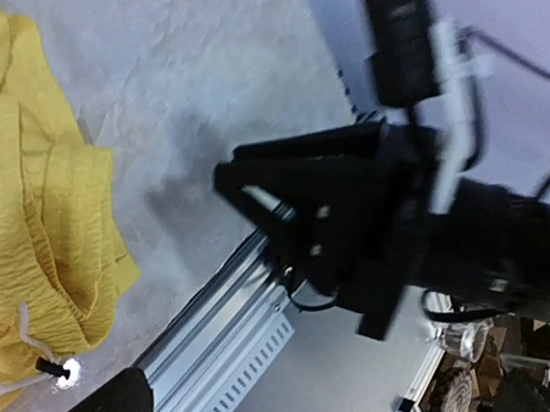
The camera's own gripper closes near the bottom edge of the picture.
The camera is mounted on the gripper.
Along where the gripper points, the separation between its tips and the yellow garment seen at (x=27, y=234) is 0.11 m.
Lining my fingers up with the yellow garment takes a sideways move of 0.18 m to the left.
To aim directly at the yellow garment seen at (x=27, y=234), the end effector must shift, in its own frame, down.
